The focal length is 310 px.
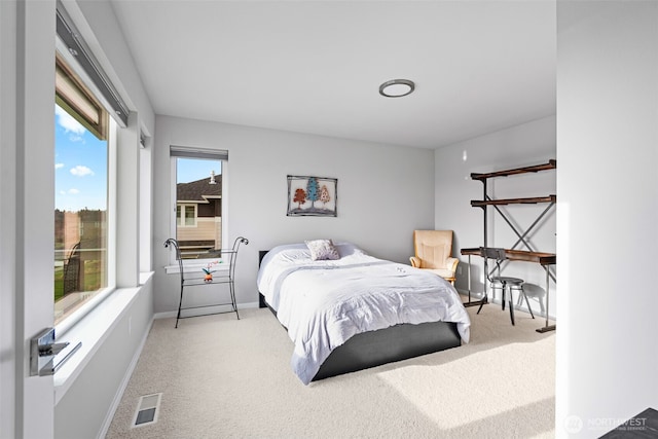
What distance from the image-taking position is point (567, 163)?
124 cm

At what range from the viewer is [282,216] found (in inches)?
174

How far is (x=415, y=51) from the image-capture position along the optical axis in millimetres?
2391

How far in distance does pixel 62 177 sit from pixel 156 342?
6.77 ft

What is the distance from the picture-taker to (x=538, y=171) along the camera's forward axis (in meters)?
3.81

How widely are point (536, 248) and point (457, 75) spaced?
2.57 metres

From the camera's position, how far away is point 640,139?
1030 millimetres

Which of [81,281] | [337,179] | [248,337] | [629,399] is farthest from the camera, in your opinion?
[337,179]

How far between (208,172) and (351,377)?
317cm

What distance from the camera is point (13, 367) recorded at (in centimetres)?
59

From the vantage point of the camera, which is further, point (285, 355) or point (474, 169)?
point (474, 169)

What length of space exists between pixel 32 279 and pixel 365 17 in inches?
85.4

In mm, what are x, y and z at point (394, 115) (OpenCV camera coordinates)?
(817, -1299, 3828)

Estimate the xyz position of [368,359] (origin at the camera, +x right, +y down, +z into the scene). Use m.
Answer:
(0.32, 1.14, 2.49)

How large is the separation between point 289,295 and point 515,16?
8.93ft

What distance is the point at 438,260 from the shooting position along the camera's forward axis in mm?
4996

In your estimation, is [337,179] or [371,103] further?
[337,179]

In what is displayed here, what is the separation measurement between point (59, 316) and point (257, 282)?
2.72 m

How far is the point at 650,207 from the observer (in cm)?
101

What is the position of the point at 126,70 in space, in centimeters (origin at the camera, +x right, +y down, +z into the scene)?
(-151, -111, 228)

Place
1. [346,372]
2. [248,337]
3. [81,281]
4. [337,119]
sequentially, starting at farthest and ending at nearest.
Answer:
[337,119], [248,337], [346,372], [81,281]

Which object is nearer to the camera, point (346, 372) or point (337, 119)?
point (346, 372)

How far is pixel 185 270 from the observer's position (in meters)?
3.91
